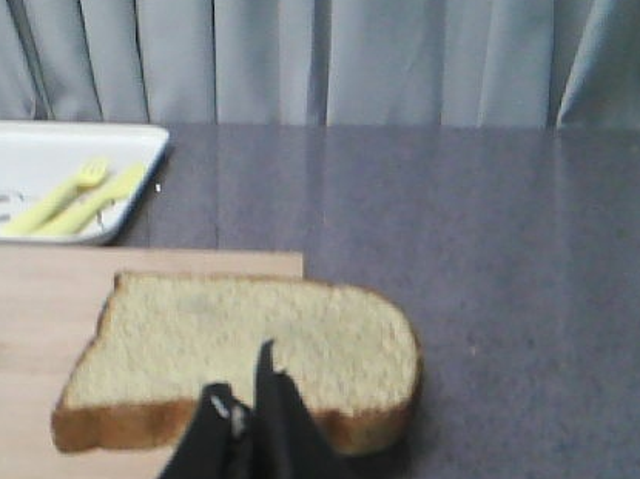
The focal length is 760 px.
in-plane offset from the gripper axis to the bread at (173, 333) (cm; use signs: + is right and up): [-3, -9]
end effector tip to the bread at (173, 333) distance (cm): 22
